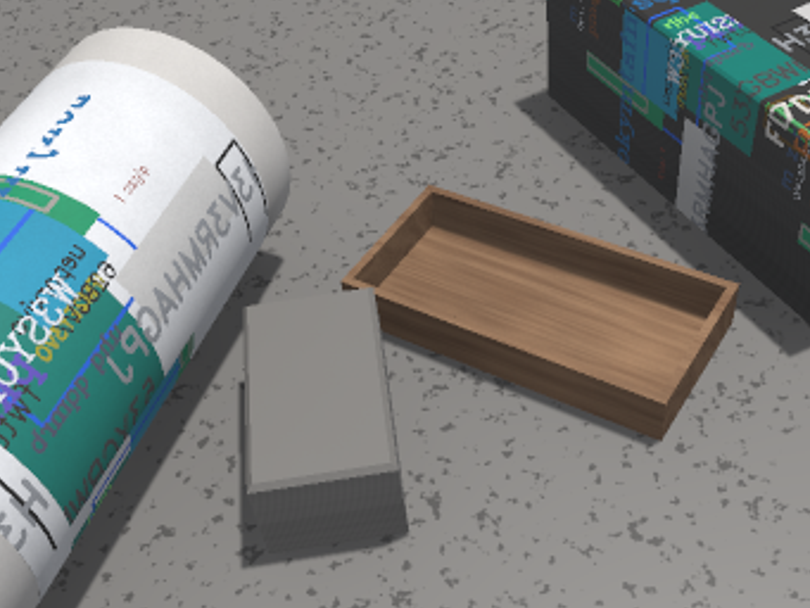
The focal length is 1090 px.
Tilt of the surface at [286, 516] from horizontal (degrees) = 90
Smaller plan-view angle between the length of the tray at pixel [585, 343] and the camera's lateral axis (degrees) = 33
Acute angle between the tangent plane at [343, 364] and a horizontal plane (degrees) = 0
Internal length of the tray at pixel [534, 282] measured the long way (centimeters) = 8.6
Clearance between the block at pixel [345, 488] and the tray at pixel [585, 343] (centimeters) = 0.7
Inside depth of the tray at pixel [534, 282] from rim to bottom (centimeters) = 1.1
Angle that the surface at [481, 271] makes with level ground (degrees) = 0
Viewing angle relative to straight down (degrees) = 46
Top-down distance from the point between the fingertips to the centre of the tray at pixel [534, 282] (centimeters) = 15.3
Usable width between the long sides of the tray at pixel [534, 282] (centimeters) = 3.9
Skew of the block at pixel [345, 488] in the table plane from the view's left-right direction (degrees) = 84
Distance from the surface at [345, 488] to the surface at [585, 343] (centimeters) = 8.1
